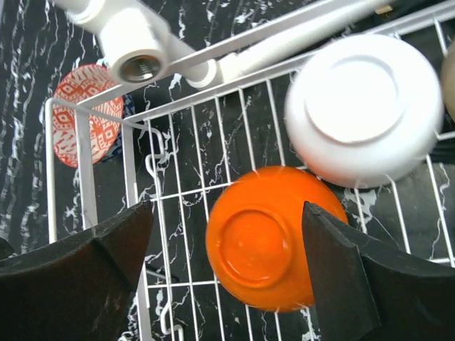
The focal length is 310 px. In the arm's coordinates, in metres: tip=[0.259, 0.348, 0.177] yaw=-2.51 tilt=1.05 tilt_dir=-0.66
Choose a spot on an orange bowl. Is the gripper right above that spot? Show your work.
Orange bowl: at (256, 251)
Going straight down, the gripper lands at: (267, 209)
Offset right in the picture ≈ -0.009 m
Offset up in the picture ≈ -0.028 m
Picture right, in the arm's axes = (cos(yaw), sin(yaw)) = (cos(-2.51), sin(-2.51)) = (-0.807, -0.590)
Picture up, in the arm's axes = (-sin(yaw), cos(yaw)) = (0.590, -0.807)
Move = offset right · picture right + offset up · picture up = -0.009 · (-0.807, -0.590) + (-0.028) · (0.590, -0.807) = (-0.009, 0.028) m
Target = tip + move = (0.259, 0.348) + (-0.009, 0.028) = (0.250, 0.376) m
Distance to move = √((-0.009)² + 0.028²) = 0.029 m
Lined up (within 0.02 m)? 0.029 ≥ 0.02, so no
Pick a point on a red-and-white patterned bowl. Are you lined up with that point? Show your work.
Red-and-white patterned bowl: at (86, 81)
Going straight down, the gripper lands at: (267, 209)
Offset right in the picture ≈ -0.245 m
Offset up in the picture ≈ 0.152 m
Picture right, in the arm's axes = (cos(yaw), sin(yaw)) = (cos(-2.51), sin(-2.51)) = (-0.807, -0.590)
Picture up, in the arm's axes = (-sin(yaw), cos(yaw)) = (0.590, -0.807)
Move = offset right · picture right + offset up · picture up = -0.245 · (-0.807, -0.590) + 0.152 · (0.590, -0.807) = (0.287, 0.022) m
Target = tip + move = (0.259, 0.348) + (0.287, 0.022) = (0.546, 0.370) m
Distance to move = √(0.287² + 0.022²) = 0.288 m
Lined up (within 0.02 m)? 0.288 ≥ 0.02, so no
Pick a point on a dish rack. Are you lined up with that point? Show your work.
Dish rack: at (425, 19)
Going straight down, the gripper lands at: (267, 209)
Offset right in the picture ≈ 0.105 m
Offset up in the picture ≈ 0.136 m
Picture right, in the arm's axes = (cos(yaw), sin(yaw)) = (cos(-2.51), sin(-2.51)) = (-0.807, -0.590)
Picture up, in the arm's axes = (-sin(yaw), cos(yaw)) = (0.590, -0.807)
Move = offset right · picture right + offset up · picture up = 0.105 · (-0.807, -0.590) + 0.136 · (0.590, -0.807) = (-0.004, -0.172) m
Target = tip + move = (0.259, 0.348) + (-0.004, -0.172) = (0.255, 0.176) m
Distance to move = √((-0.004)² + (-0.172)²) = 0.172 m
Lined up (within 0.02 m)? 0.172 ≥ 0.02, so no
